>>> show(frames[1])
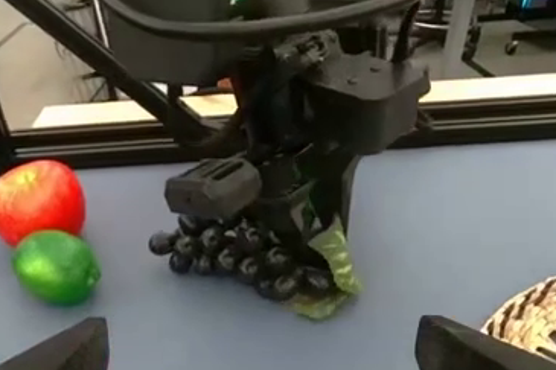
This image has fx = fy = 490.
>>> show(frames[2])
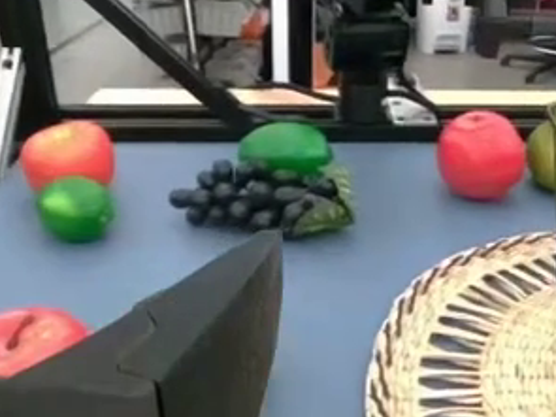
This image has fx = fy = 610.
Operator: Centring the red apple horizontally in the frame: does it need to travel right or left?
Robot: left
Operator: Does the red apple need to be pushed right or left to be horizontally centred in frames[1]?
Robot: right
